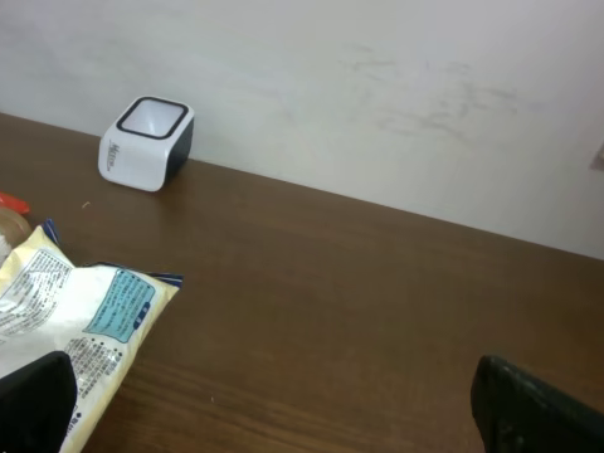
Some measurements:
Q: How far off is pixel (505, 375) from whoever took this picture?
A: 3.4 inches.
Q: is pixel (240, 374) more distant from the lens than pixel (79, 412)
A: Yes.
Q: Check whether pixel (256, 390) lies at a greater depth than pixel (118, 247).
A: No.
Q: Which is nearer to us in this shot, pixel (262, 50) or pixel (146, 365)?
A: Pixel (146, 365).
